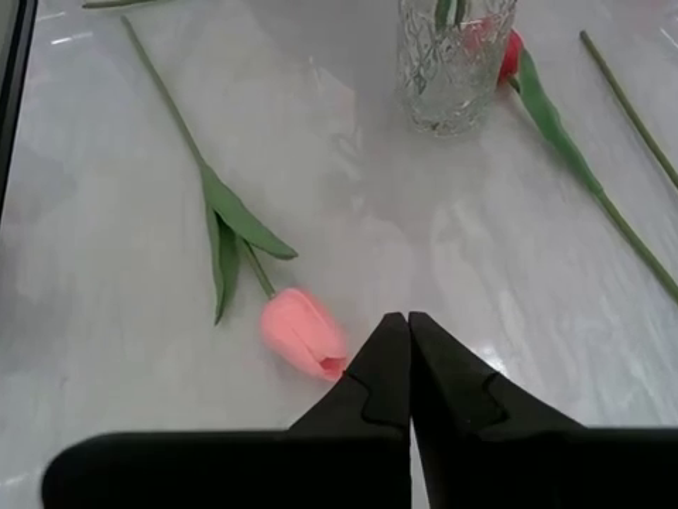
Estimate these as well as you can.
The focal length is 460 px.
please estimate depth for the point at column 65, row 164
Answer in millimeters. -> 312 mm
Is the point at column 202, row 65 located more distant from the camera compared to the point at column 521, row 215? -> yes
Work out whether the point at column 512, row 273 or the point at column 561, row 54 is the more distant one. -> the point at column 561, row 54
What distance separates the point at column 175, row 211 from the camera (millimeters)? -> 287 mm
